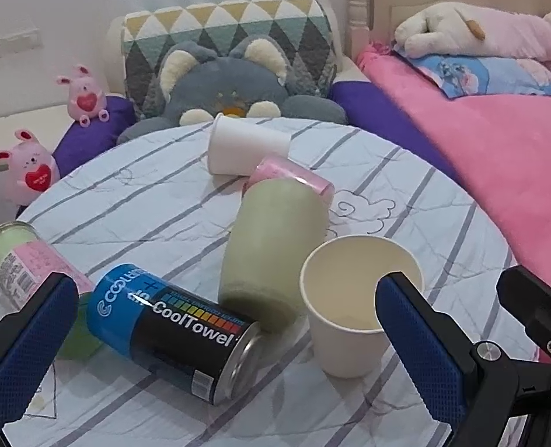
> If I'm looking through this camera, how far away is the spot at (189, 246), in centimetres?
The estimated depth of the spot at (189, 246) from the camera is 33 centimetres.
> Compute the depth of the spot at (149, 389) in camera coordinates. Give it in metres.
The spot at (149, 389) is at a depth of 0.23 metres.
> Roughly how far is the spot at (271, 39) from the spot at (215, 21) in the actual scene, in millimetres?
The vector from the spot at (271, 39) to the spot at (215, 21) has a length of 188 millimetres.
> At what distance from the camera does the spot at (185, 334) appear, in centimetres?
From the viewpoint of this photo, the spot at (185, 334) is 20 centimetres away.
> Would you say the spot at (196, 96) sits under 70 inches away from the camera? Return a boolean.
True
